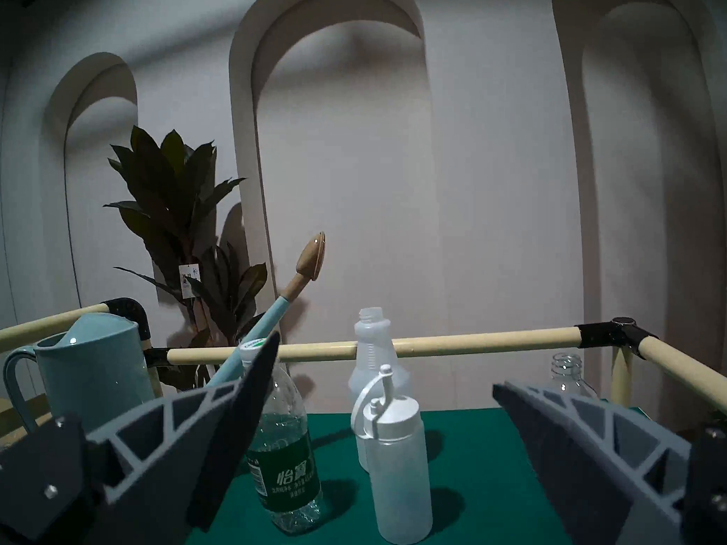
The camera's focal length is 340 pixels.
**Question:** Reading this image like a line of English text, which would you reach first, the pale blue watering can near (93, 369) or the white squeeze bottle near (390, 423)?
**Answer:** The pale blue watering can

**Question:** If I push the pale blue watering can near (93, 369) from its left side, will it move toward the centre or away from the centre of the photo?
**Answer:** Toward the centre

